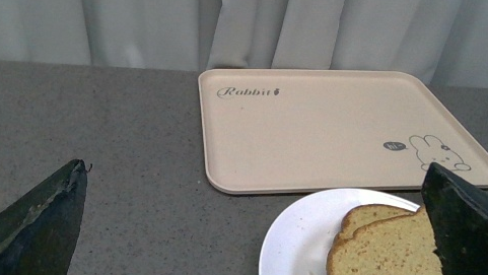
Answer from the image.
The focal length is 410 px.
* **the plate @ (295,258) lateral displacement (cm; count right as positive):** 6.8
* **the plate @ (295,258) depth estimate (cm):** 37.7
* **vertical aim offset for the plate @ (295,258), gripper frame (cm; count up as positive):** -24.7
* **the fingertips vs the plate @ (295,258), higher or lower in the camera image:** higher
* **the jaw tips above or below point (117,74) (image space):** below
